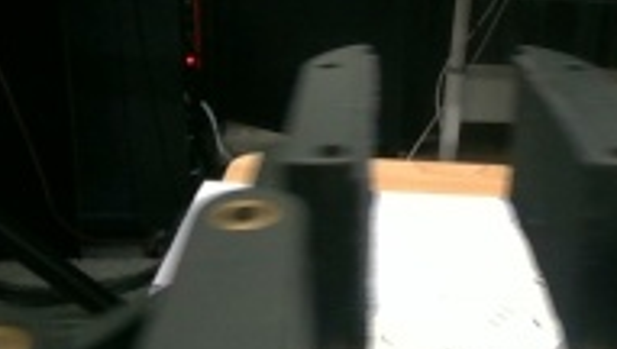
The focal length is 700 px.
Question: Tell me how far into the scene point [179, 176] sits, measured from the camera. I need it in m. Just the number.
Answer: 1.665

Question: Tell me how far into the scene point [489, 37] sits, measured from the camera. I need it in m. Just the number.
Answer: 2.218

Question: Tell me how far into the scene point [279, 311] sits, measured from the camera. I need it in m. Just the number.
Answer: 0.064

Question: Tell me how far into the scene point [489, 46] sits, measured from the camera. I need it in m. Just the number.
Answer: 2.239

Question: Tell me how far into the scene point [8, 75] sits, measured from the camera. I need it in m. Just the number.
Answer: 1.362

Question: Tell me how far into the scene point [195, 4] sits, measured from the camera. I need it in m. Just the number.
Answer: 2.087

